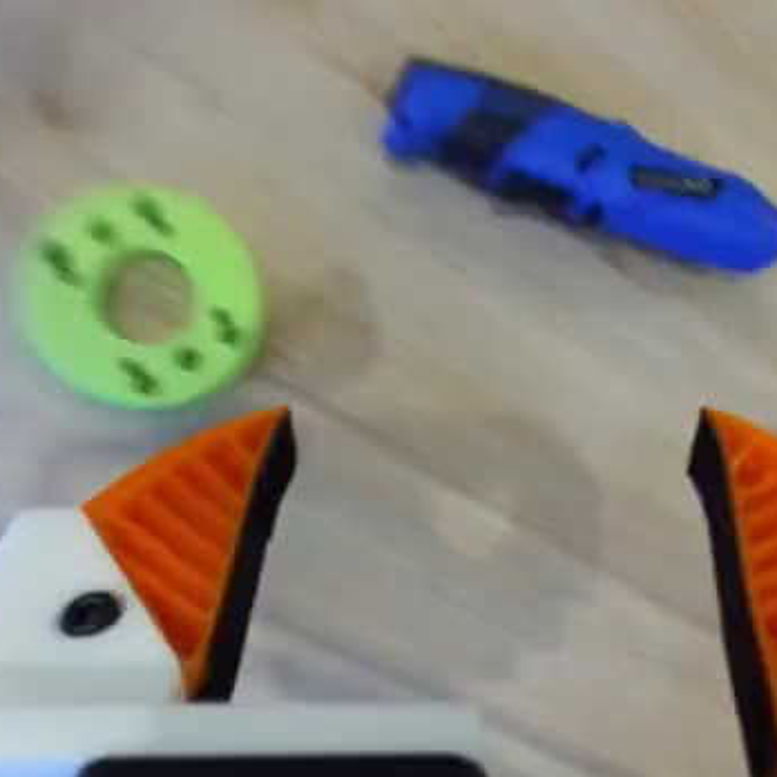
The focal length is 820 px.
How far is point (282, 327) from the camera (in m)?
0.36
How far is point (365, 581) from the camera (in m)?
0.37
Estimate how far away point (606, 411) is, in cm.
40.6
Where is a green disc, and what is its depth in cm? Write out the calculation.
Pixel: (121, 224)
Opposite edges: (141, 188), (141, 407)
Size in the image = 407 - 188 = 219 px
Real size ≈ 8.6 cm
Depth = focal length * real size / size in the image = 820 * 8.6 / 219 = 32.2 cm
